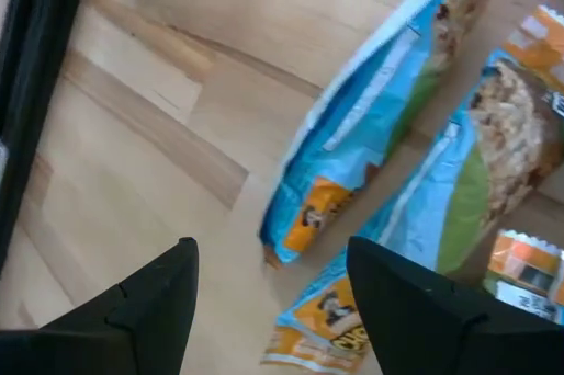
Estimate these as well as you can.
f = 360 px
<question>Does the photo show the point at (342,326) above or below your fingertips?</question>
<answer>below</answer>
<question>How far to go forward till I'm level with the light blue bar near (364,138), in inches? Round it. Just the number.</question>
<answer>1</answer>
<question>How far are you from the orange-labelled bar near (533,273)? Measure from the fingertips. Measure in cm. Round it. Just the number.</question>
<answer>7</answer>
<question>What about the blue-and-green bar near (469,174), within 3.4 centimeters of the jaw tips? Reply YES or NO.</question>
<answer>NO</answer>
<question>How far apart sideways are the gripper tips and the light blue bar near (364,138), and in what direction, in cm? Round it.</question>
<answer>3 right</answer>
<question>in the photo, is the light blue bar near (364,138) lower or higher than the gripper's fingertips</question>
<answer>higher</answer>
